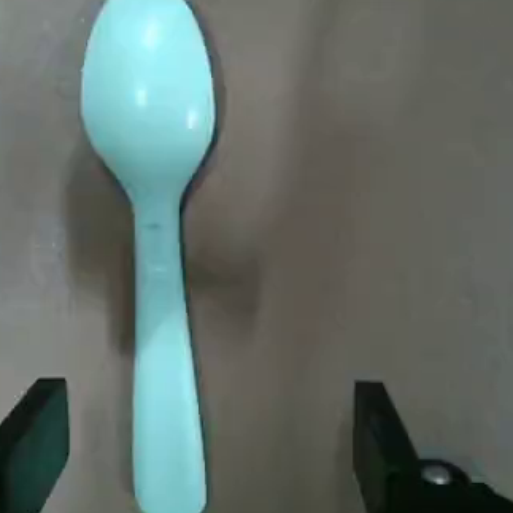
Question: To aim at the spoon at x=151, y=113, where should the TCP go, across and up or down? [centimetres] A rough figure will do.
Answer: 1 cm to the left, 7 cm up

